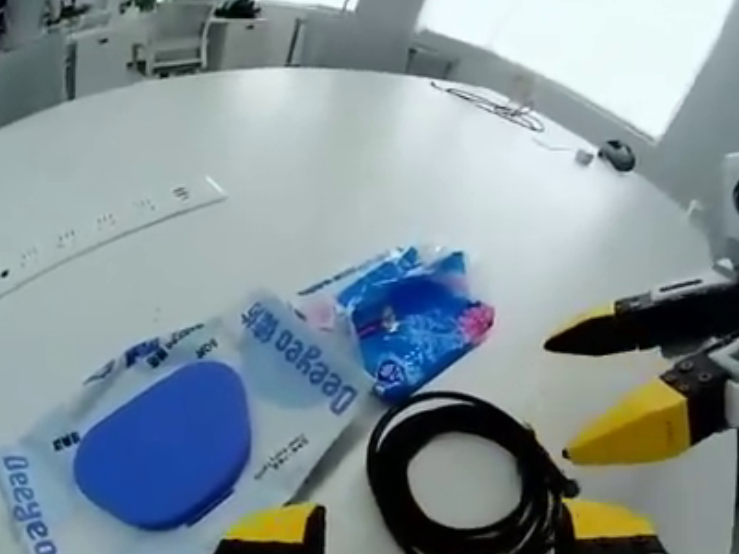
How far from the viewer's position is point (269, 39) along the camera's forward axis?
2.738 m

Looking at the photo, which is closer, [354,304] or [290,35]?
[354,304]

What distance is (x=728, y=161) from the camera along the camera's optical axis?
12.2 cm

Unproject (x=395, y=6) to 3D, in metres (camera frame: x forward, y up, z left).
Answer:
(2.325, 1.985, -0.078)

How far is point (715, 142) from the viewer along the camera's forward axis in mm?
1311

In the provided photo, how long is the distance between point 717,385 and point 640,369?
10.55 inches

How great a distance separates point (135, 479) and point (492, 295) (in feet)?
1.012

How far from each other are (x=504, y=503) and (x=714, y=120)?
2.199 metres

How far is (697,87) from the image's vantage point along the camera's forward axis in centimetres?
128.3

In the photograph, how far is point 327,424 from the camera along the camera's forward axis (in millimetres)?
185

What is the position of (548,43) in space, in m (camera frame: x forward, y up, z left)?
(1.817, 1.438, -0.952)

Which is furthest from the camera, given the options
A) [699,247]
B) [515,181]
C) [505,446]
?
[699,247]

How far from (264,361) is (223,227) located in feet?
0.541

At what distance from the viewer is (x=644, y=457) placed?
0.323 ft

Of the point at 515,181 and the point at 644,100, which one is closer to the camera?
the point at 515,181

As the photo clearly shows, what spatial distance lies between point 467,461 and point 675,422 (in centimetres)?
13.3

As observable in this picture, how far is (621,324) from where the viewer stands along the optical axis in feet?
0.590

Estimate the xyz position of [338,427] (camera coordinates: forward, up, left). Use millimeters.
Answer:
(184, -74, 17)

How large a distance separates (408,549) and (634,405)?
12.6 centimetres

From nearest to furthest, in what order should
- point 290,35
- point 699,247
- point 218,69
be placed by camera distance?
point 699,247
point 218,69
point 290,35

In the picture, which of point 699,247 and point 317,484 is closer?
point 317,484

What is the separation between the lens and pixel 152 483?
144 millimetres

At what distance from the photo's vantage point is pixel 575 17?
1.637 meters
